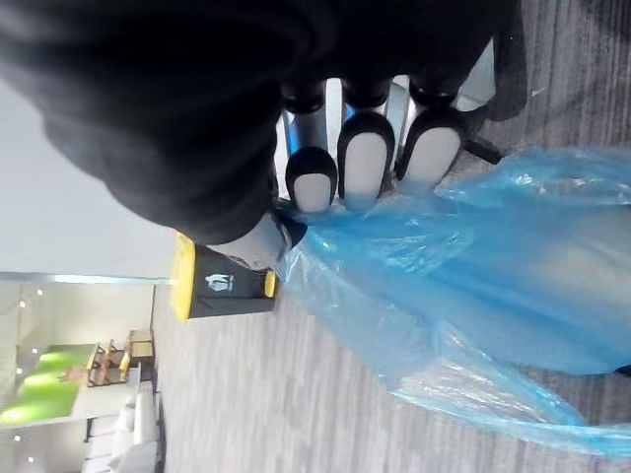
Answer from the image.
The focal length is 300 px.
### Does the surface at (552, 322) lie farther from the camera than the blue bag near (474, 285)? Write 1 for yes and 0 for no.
1

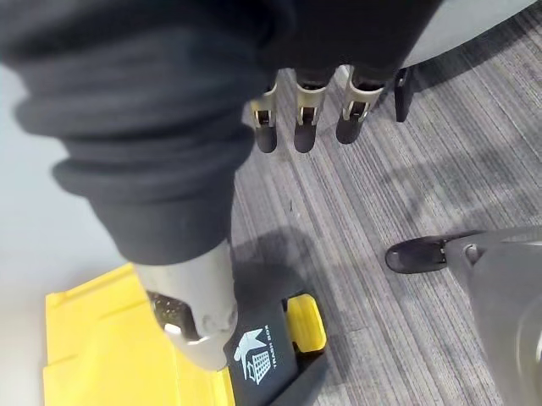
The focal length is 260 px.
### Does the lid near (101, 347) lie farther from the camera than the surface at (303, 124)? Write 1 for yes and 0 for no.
1

